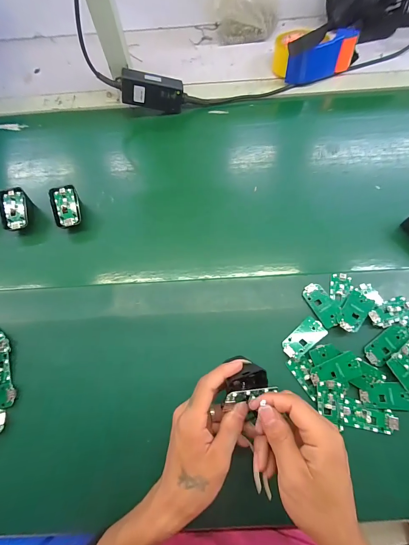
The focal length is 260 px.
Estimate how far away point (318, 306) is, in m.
0.363
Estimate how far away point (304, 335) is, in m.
0.346
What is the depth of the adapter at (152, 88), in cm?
49.9
